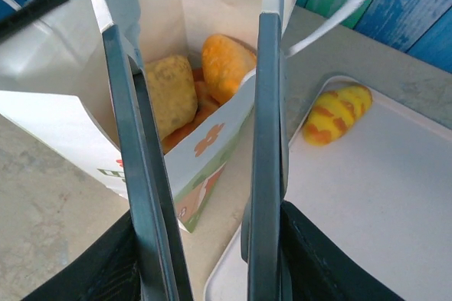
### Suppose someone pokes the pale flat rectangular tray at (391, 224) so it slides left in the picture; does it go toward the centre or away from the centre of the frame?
Toward the centre

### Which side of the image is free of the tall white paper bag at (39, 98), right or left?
Right

